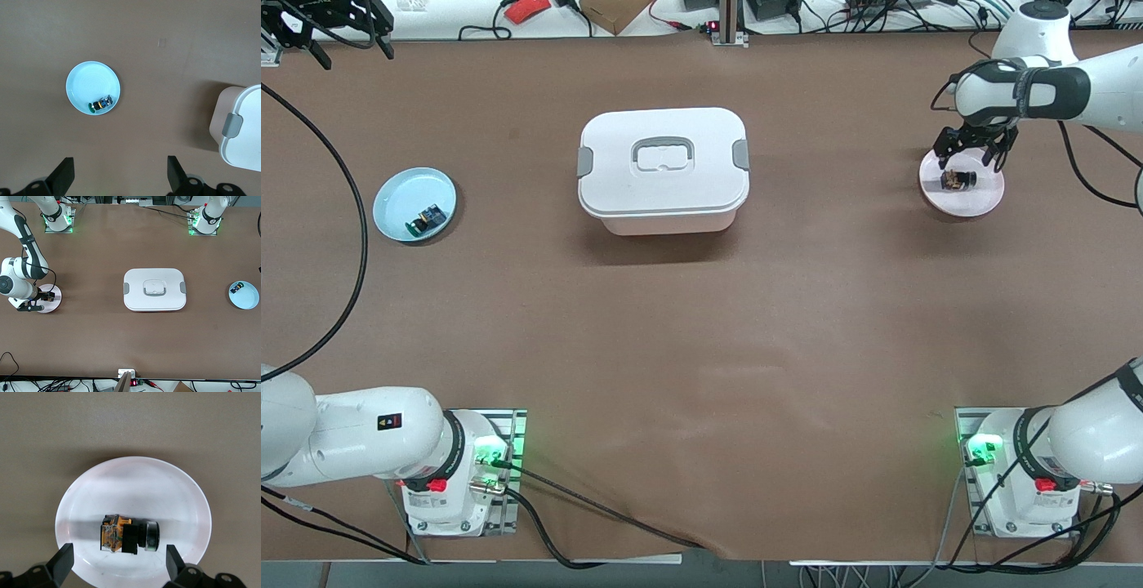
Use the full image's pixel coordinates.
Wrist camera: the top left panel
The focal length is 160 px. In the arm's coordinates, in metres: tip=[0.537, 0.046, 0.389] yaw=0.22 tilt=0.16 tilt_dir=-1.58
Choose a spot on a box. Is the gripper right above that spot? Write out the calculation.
Box: pixel (244, 135)
Spot straight below the gripper: (132, 90)
Error right in the picture: about 0.295 m
Error up in the picture: about -0.095 m
Picture right, in the arm's axes = (cos(yaw), sin(yaw)) = (cos(0.22), sin(0.22)) = (0.976, 0.218)
Picture up, in the arm's axes = (-sin(yaw), cos(yaw)) = (-0.218, 0.976)
Move = error right * picture right + error up * picture up = 0.295 * (0.976, 0.218) + (-0.095) * (-0.218, 0.976) = (0.309, -0.028) m
Goal = tip + move = (0.537, 0.046) + (0.309, -0.028) = (0.846, 0.018) m
Length of the move = sqrt(0.309^2 + (-0.028)^2) = 0.310 m
Lined up (within 0.02 m)? 0.310 >= 0.02, so no
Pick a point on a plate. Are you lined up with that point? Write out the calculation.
Plate: pixel (88, 84)
Spot straight below the gripper: (132, 90)
Error right in the picture: about -0.153 m
Error up in the picture: about 0.024 m
Picture right, in the arm's axes = (cos(yaw), sin(yaw)) = (cos(0.22), sin(0.22)) = (0.976, 0.218)
Picture up, in the arm's axes = (-sin(yaw), cos(yaw)) = (-0.218, 0.976)
Move = error right * picture right + error up * picture up = -0.153 * (0.976, 0.218) + 0.024 * (-0.218, 0.976) = (-0.155, -0.010) m
Goal = tip + move = (0.537, 0.046) + (-0.155, -0.010) = (0.382, 0.036) m
Length of the move = sqrt((-0.155)^2 + (-0.010)^2) = 0.155 m
Lined up (within 0.02 m)? 0.155 >= 0.02, so no
